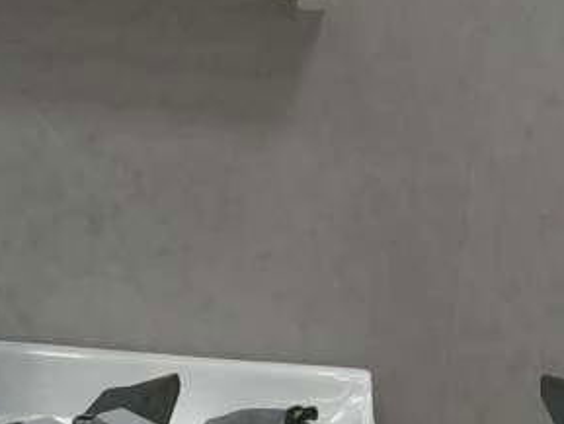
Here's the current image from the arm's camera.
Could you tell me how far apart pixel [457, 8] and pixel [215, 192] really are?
309 mm
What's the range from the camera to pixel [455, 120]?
Close to 775 mm.
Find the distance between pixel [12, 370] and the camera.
About 772 mm.
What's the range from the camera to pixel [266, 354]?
Estimated at 799 mm.
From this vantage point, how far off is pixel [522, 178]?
Estimated at 782 mm.
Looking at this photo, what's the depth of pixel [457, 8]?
That's 764 mm.
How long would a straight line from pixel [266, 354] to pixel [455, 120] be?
I'd say 313 mm.
